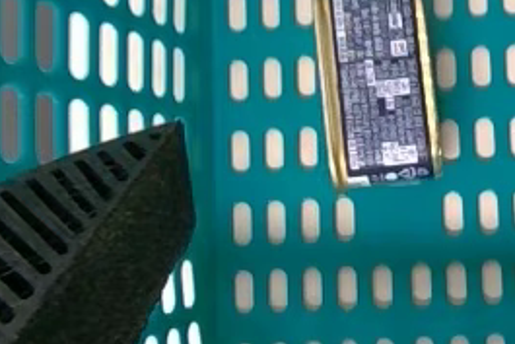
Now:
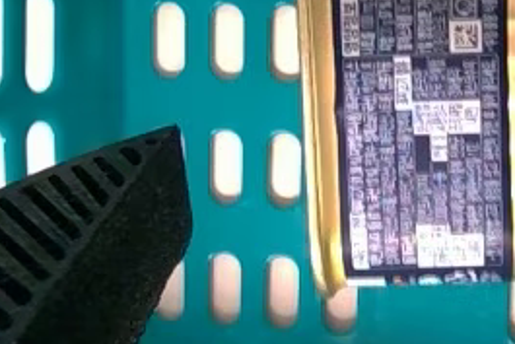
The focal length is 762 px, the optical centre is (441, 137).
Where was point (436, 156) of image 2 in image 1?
[389, 107]
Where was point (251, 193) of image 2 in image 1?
[289, 163]
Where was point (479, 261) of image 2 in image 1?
[414, 160]
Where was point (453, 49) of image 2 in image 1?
[393, 54]
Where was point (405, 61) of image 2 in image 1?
[370, 62]
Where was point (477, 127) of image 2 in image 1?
[408, 91]
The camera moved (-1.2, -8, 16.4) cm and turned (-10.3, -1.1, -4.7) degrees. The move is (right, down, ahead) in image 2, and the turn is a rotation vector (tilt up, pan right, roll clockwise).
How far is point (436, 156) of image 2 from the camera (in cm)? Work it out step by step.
Same point in image 1: (389, 107)
Lens distortion: small
Without the rotation = (389, 107) rotated by (10.3, 1.1, 4.7) degrees = (411, -36)
Shift in y = -36 − 156 = -192 px
Pixels from centre = -36 − 137 = -173 px
Depth = (focal length × move down − pixels from centre × move ahead) ÷ shift = (762 × (-8) − (-173) × 16.4) ÷ (-192) = (-6096 − (-2837.2)) ÷ (-192) = -3258.8 ÷ (-192) = 17.0 cm
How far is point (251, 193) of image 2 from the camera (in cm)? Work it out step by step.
Same point in image 1: (289, 163)
Lens distortion: small
Without the rotation = (289, 163) rotated by (10.3, 1.1, 4.7) degrees = (307, 13)
Shift in y = 13 − 193 = -180 px
Pixels from centre = 13 − 137 = -124 px
Depth = (focal length × move down − pixels from centre × move ahead) ÷ shift = (762 × (-8) − (-124) × 16.4) ÷ (-180) = (-6096 − (-2033.6)) ÷ (-180) = -4062.4 ÷ (-180) = 22.6 cm
